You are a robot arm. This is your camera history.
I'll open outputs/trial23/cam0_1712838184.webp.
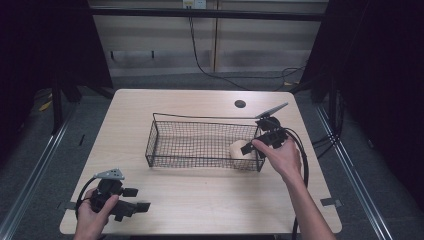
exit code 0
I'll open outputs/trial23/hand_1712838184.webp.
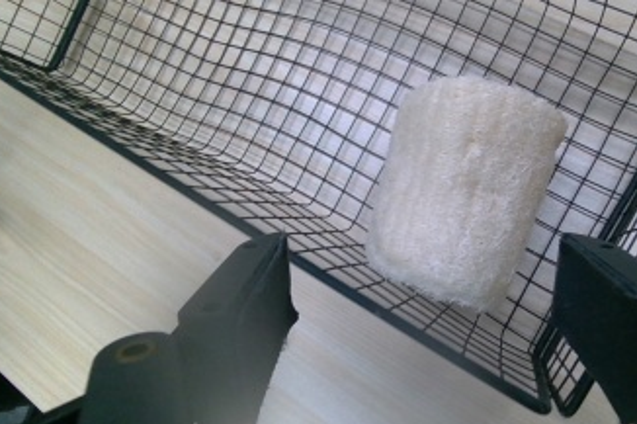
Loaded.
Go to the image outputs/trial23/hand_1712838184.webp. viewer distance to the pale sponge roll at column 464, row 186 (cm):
14
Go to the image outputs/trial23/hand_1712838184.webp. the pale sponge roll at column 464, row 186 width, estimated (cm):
6
